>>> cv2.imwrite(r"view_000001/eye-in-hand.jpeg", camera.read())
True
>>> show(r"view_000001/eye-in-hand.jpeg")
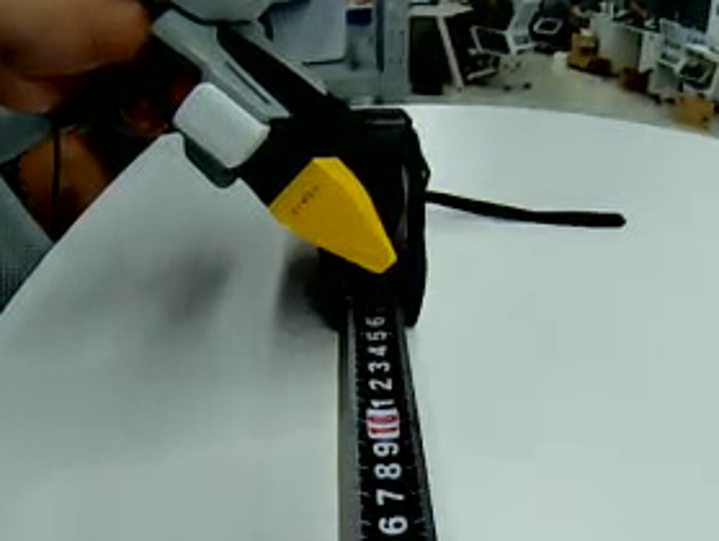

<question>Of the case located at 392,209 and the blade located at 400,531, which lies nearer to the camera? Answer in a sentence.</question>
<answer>In this photo, of the case located at 392,209 and the blade located at 400,531, the one closer to the camera is the blade.</answer>
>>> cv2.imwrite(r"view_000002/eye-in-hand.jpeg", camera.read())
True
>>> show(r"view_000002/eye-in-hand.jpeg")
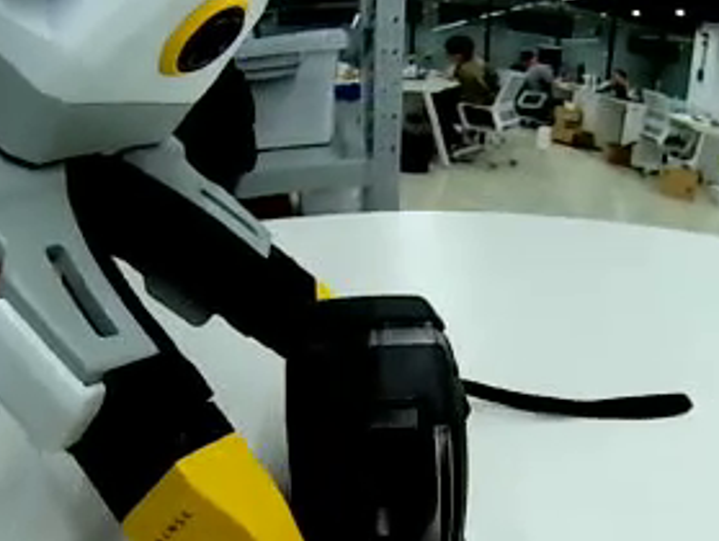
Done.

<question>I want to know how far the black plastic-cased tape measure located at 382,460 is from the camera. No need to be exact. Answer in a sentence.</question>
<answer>The depth at the black plastic-cased tape measure located at 382,460 is 5 inches.</answer>
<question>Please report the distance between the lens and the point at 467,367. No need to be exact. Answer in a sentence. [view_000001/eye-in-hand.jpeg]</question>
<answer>The image puts the point at 467,367 at a depth of 8 inches.</answer>
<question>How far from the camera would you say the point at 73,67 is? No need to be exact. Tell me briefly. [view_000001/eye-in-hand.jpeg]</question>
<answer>The point at 73,67 is at a depth of 8 inches.</answer>
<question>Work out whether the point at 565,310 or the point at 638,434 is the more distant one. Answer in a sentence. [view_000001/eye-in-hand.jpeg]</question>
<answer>Of the point at 565,310 and the point at 638,434, the one farther from the camera is the point at 565,310.</answer>
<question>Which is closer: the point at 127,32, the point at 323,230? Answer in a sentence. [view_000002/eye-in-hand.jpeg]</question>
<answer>Looking at the point at 127,32 and the point at 323,230, the camera sits closer to the point at 127,32.</answer>
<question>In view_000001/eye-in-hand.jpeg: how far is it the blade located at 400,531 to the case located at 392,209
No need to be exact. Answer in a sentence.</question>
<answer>The distance from the blade located at 400,531 to the case located at 392,209 is 5 inches.</answer>
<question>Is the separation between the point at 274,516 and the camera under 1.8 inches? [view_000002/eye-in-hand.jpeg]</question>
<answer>no</answer>
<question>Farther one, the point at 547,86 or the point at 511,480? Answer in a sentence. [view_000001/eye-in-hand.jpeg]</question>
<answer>From the camera's viewpoint, the farther of the point at 547,86 and the point at 511,480 is the point at 547,86.</answer>
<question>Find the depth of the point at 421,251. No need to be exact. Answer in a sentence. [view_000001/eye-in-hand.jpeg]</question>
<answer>The distance from the camera to the point at 421,251 comes out to 9 inches.</answer>
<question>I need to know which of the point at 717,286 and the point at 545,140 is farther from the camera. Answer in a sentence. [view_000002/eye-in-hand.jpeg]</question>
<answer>Given the point at 717,286 and the point at 545,140, the farther one from the lens is the point at 545,140.</answer>
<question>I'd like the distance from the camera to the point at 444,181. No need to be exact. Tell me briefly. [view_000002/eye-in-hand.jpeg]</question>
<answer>The point at 444,181 is at a depth of 154 inches.</answer>
